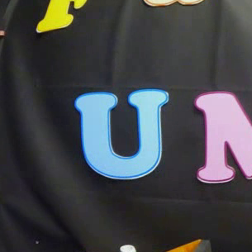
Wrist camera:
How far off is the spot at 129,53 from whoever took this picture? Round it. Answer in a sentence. From where the picture was taken, the spot at 129,53 is about 91 cm away.
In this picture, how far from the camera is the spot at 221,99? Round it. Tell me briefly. The spot at 221,99 sits 78 cm from the camera.
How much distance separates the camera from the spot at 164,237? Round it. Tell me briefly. The depth of the spot at 164,237 is 84 cm.
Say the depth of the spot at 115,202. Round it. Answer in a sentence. The distance from the camera to the spot at 115,202 is 91 cm.
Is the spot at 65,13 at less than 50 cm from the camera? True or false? false
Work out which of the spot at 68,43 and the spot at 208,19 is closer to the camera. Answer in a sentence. Comparing the spot at 68,43 and the spot at 208,19, the smaller distance from the camera belongs to the spot at 208,19.
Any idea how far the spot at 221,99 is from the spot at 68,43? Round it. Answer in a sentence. The real-world distance between the spot at 221,99 and the spot at 68,43 is approximately 65 cm.
